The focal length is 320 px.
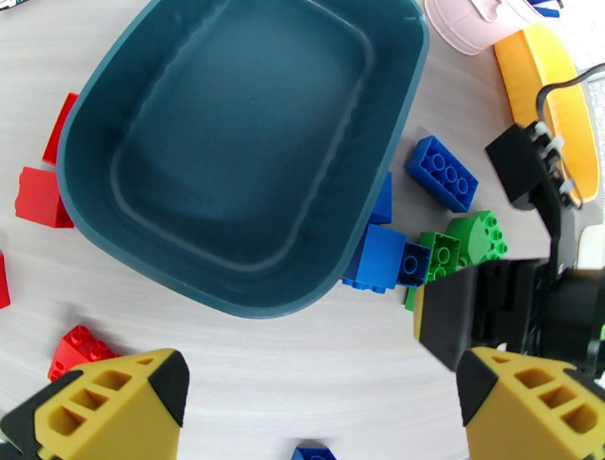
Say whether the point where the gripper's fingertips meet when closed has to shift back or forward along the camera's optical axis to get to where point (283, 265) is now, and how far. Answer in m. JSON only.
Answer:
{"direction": "forward", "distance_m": 0.114}

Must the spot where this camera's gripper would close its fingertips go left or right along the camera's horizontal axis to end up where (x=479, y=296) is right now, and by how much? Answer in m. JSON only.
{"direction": "right", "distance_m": 0.084}

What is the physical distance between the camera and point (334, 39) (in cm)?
22.9

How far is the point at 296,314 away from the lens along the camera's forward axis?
0.22 meters

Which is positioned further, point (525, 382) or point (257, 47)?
point (257, 47)

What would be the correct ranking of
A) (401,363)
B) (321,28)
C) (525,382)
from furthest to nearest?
(401,363)
(321,28)
(525,382)

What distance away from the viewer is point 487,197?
289 millimetres

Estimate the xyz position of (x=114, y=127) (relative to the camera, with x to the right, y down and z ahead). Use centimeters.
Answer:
(-12.6, -6.1, 16.5)

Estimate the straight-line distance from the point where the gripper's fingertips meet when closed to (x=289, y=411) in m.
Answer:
0.16

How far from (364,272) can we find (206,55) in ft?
0.62

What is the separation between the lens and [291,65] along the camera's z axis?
21.8cm

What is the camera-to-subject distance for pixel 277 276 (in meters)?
0.19

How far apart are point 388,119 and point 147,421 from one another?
7.50 inches

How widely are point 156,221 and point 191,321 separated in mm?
69

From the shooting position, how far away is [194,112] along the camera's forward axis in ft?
0.64

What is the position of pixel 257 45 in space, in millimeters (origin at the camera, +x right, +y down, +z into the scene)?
(-41, -134, 209)

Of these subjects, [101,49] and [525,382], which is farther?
[101,49]

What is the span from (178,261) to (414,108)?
0.23 metres

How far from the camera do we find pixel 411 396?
251mm

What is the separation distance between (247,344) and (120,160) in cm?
15.1

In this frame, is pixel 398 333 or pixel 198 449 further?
pixel 398 333

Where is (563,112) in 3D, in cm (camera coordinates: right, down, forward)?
(37.5, -16.6, 33.0)

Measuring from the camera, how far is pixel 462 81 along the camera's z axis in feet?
0.93

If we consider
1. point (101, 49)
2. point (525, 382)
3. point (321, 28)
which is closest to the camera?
point (525, 382)

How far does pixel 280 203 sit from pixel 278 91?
0.08 metres

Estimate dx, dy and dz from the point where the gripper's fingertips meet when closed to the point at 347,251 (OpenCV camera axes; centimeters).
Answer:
(1.5, -3.4, 6.9)

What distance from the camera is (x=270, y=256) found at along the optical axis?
0.684 ft
